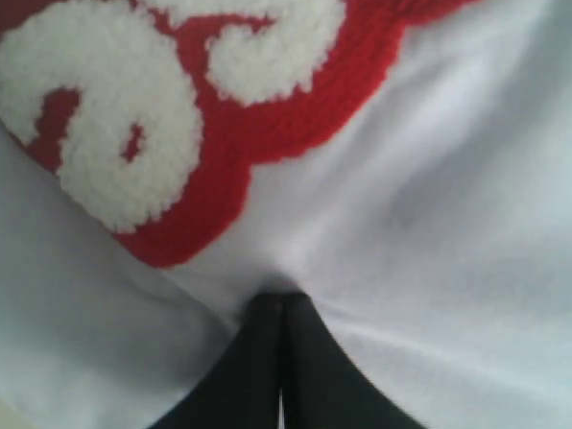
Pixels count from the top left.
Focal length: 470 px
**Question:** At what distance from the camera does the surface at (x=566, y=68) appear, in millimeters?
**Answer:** 101 mm

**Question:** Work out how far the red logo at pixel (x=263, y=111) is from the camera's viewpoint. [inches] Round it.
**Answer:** 4 in

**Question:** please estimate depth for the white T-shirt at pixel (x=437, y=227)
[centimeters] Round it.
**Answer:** 11 cm

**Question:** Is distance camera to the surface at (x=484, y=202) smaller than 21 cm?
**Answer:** yes

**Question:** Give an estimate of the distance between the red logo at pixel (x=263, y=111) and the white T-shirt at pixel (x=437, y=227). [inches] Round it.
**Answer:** 2 in

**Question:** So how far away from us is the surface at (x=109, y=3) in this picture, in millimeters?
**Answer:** 97 mm

